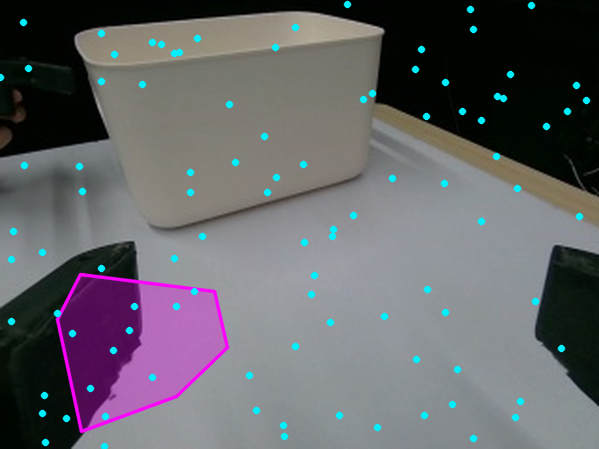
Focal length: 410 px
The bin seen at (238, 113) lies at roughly 33 cm from the camera.
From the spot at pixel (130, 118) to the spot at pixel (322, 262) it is 18 cm.
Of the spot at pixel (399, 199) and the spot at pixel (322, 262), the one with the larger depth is the spot at pixel (399, 199).
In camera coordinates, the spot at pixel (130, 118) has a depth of 30 cm.
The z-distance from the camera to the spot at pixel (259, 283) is 31 cm.
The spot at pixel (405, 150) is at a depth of 50 cm.
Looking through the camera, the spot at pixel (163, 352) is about 25 cm away.
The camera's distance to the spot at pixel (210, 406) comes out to 22 cm.
